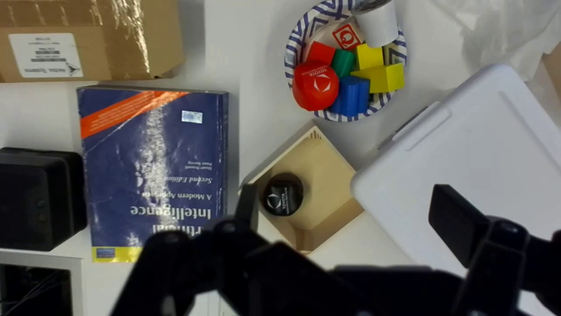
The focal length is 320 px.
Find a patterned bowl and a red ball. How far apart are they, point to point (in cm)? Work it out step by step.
Patterned bowl: at (293, 54), depth ≈ 40.0 cm
Red ball: at (316, 86), depth ≈ 36.8 cm
Offset across the image ≈ 5.3 cm
Depth offset = 40.0 - 36.8 = 3.2 cm
Straight-line distance = √(offset across the image² + depth offset²) = √(5.3² + 3.2²) = 6.2 cm
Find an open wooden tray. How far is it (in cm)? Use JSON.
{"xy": [329, 175], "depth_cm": 46.5}
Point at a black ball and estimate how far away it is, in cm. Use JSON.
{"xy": [283, 195], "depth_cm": 41.3}
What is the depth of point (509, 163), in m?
0.348
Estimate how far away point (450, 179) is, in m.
0.352
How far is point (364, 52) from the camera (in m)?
0.401
